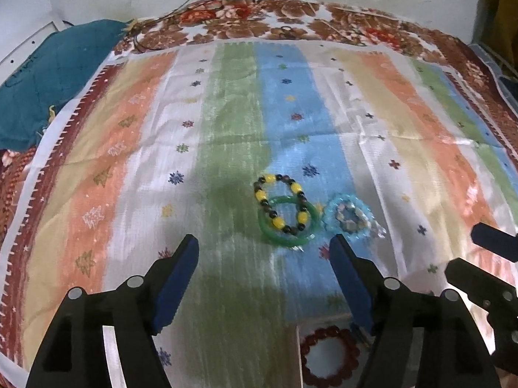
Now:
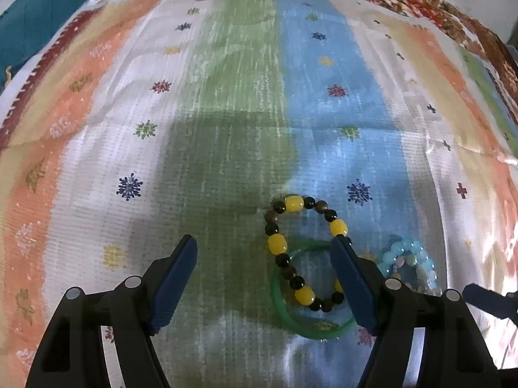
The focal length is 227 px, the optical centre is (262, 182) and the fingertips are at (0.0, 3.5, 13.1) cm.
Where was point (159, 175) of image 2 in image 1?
[194, 171]
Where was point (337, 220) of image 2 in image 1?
[295, 183]
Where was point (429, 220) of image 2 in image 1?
[364, 183]
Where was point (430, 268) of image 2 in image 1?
[367, 211]
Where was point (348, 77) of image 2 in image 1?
[305, 106]
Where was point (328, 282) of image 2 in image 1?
[294, 219]
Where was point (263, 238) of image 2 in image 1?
[254, 196]
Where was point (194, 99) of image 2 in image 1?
[209, 130]
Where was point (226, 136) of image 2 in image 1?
[231, 148]
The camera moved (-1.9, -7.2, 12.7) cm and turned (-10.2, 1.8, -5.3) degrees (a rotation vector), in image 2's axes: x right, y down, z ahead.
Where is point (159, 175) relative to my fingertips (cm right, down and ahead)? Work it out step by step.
Same point in image 1: (194, 171)
Lens distortion: small
Corrected for the turn = (194, 171) rotated by (10.2, -1.8, 5.3) degrees = (187, 123)
Shift in y = 123 - 175 = -52 px
Pixels from centre = 123 - 182 = -59 px
Depth = (focal length * move down - pixels from centre * move ahead) / shift = (227 * (-7.2) - (-59) * 12.7) / (-52) = (-1634.4 - (-749.3)) / (-52) = -885.1 / (-52) = 17.0 cm
Right of the camera ≈ -8.2 cm
Down from the camera ≈ -0.5 cm
Offset = (right, down, depth) - fingertips = (-8.2, -0.5, 17.0) - (0.0, 3.5, 13.1) = (-8.2, -4.0, 3.9) cm
Would the fingertips close on that exact spot? no
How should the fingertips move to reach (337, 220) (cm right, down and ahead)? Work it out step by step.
Same point in image 1: (295, 183)
Lens distortion: small
Corrected for the turn = (295, 183) rotated by (10.2, -1.8, 5.3) degrees = (290, 145)
Shift in y = 145 - 220 = -75 px
Pixels from centre = 145 - 182 = -37 px
Depth = (focal length * move down - pixels from centre * move ahead) / shift = (227 * (-7.2) - (-37) * 12.7) / (-75) = (-1634.4 - (-469.9)) / (-75) = -1164.5 / (-75) = 15.5 cm
Right of the camera ≈ 5.3 cm
Down from the camera ≈ 2.7 cm
Offset = (right, down, depth) - fingertips = (5.3, 2.7, 15.5) - (0.0, 3.5, 13.1) = (5.3, -0.8, 2.4) cm
Would the fingertips close on that exact spot? no
